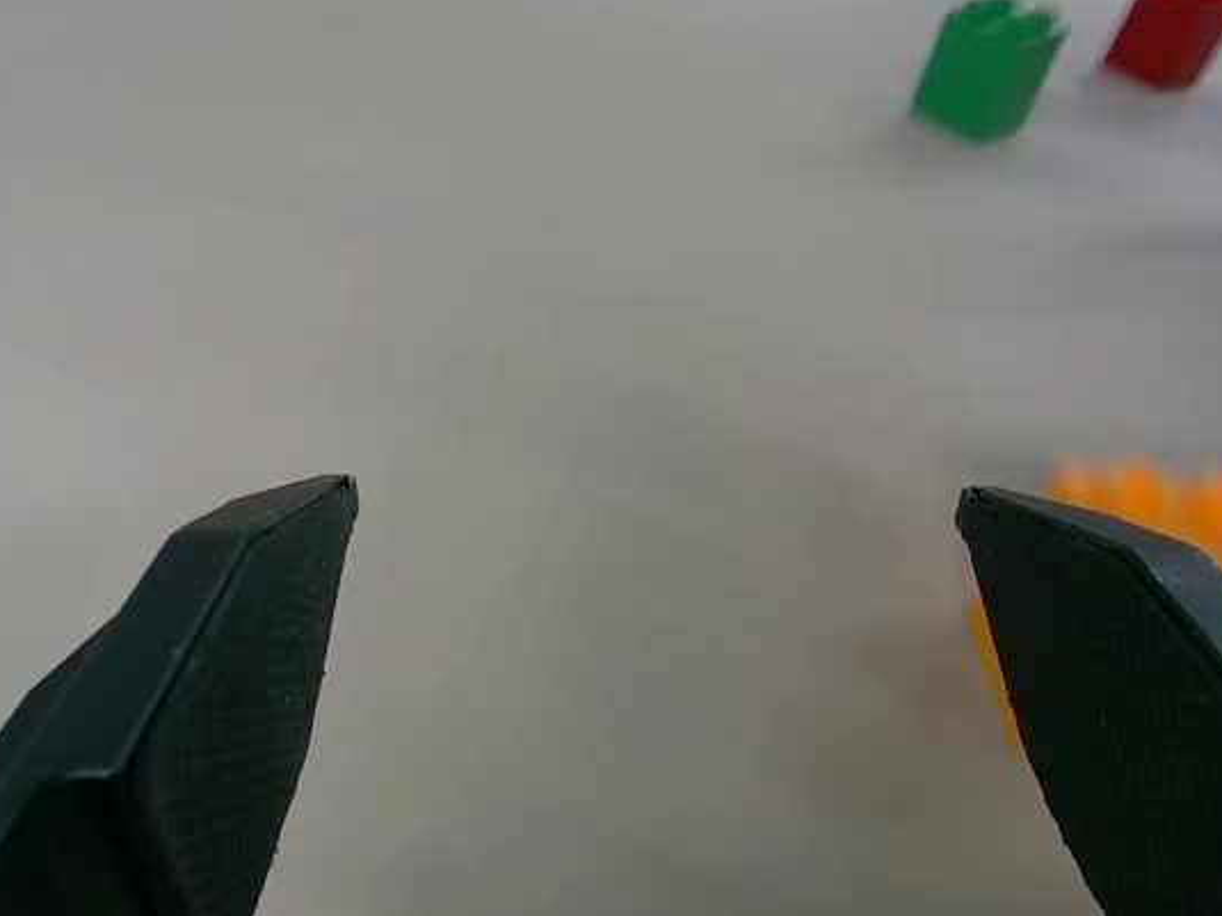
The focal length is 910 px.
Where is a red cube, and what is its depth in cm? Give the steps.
Location: (1182, 17)
Endpoints: (1133, 4), (1217, 49)
Size in the image = √((1217 − 1133)² + (49 − 4)²) = 95 px
Real size ≈ 4.1 cm
Depth = focal length × real size / size in the image = 910 × 4.1 / 95 = 39.3 cm
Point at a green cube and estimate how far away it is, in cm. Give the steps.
Location: (990, 65)
Endpoints: (937, 42), (1041, 89)
Size in the image = √((1041 − 937)² + (89 − 42)²) = 114 px
Real size ≈ 4.1 cm
Depth = focal length × real size / size in the image = 910 × 4.1 / 114 = 32.7 cm
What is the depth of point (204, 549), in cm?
7.2
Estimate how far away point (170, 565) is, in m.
0.071
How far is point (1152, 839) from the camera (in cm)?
6.8
